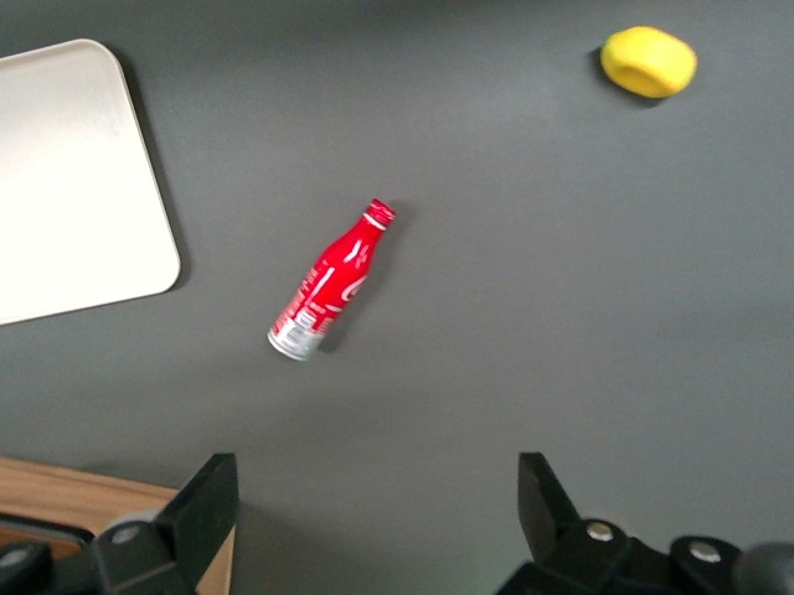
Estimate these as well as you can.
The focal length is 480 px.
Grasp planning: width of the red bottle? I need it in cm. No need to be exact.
5cm
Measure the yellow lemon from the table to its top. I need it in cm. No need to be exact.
5cm
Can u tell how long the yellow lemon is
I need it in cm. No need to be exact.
8cm
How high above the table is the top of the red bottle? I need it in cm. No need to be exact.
5cm
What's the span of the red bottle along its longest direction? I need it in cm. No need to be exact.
19cm
